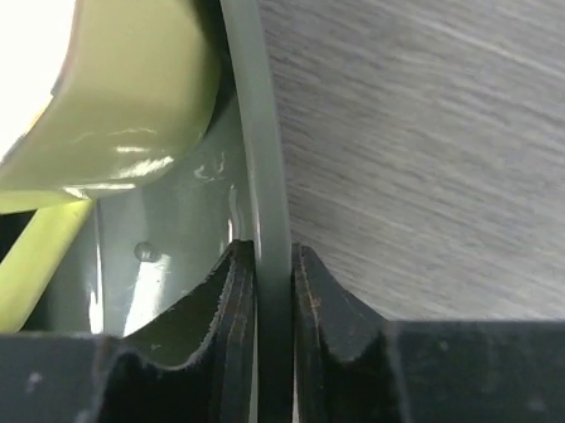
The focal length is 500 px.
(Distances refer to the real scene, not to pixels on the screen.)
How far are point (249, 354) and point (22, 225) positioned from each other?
0.116m

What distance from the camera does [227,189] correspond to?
17.5 cm

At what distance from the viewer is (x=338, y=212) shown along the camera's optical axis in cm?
17.8

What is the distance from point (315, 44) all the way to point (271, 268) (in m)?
0.093

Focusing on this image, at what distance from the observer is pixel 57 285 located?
0.188 meters

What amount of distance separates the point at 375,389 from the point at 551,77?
0.524 feet

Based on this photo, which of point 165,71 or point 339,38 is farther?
point 339,38

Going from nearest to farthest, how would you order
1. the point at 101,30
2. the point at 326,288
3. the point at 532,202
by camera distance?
the point at 101,30 → the point at 326,288 → the point at 532,202

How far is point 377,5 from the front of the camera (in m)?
0.170

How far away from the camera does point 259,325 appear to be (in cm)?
11.9

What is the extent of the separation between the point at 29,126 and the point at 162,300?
0.123 metres

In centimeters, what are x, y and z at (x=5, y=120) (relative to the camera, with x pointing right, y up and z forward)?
(-4.0, 1.3, 7.1)

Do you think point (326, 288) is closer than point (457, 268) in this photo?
Yes

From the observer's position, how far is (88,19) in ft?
0.248

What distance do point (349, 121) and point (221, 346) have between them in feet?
0.391

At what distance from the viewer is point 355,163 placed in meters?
0.176

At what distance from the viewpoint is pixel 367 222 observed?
0.176 metres

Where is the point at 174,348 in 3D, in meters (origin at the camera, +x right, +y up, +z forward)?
(-0.015, -0.020, 0.072)

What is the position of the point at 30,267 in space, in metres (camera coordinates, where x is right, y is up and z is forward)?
(-0.066, -0.015, 0.129)

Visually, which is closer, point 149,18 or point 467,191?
point 149,18

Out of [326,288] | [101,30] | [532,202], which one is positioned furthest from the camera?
[532,202]

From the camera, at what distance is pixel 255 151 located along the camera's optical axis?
11.7 cm

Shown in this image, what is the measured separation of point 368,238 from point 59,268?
4.55 inches
